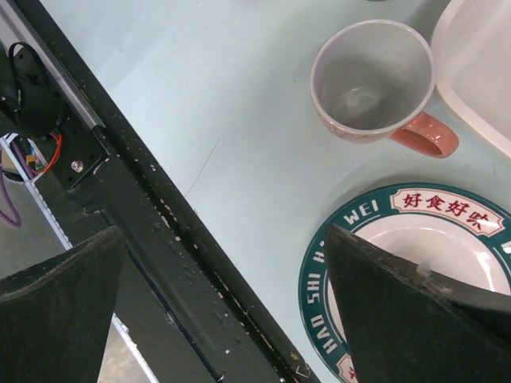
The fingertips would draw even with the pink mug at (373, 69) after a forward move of 0.18m.
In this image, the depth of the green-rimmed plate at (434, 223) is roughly 0.30m.
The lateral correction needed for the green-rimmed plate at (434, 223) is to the right.
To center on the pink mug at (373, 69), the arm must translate right.
